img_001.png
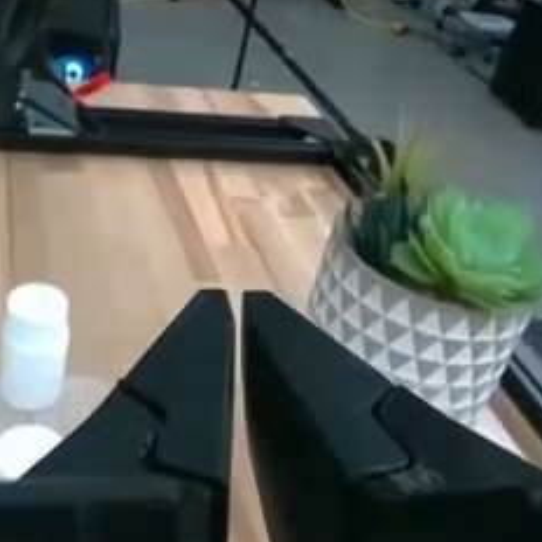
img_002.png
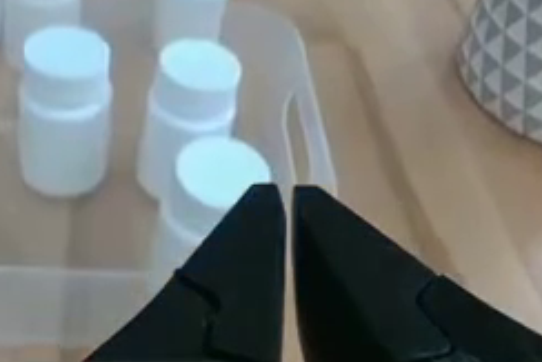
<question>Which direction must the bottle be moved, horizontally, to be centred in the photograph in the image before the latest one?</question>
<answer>right</answer>
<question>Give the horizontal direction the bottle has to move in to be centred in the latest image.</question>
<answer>right</answer>
